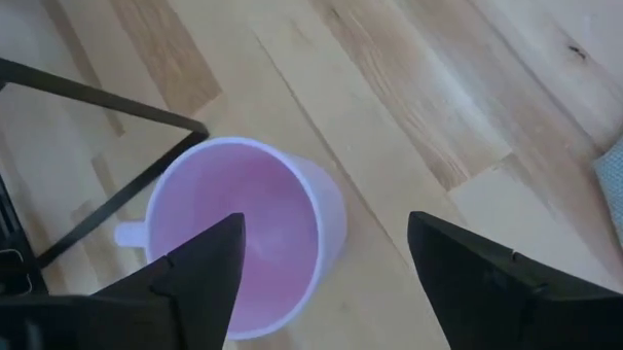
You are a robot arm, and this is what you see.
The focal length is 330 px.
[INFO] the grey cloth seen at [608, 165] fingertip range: 17 cm
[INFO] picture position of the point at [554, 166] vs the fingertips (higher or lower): higher
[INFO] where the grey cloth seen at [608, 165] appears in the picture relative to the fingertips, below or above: above
